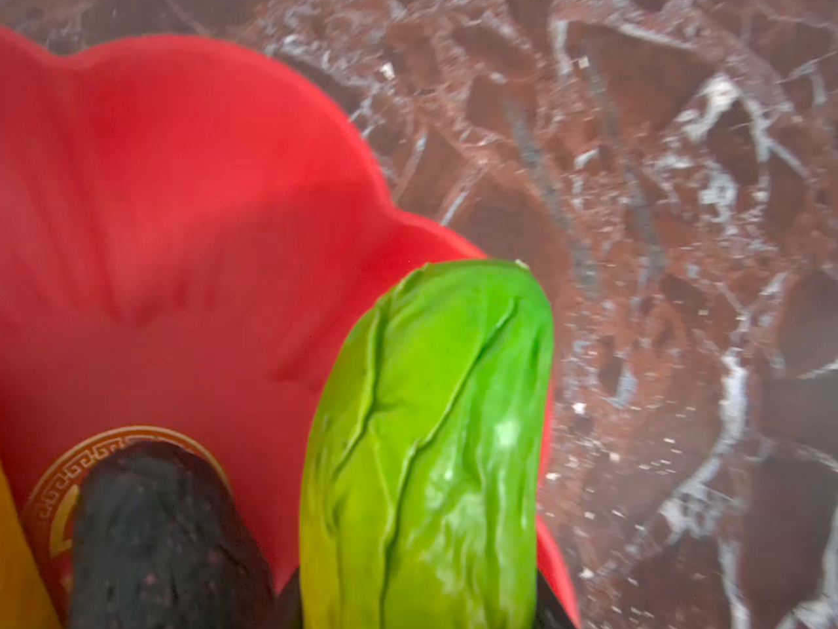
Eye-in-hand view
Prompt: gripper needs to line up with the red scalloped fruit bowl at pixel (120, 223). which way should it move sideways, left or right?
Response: left

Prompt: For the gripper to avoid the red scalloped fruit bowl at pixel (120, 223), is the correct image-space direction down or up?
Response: down

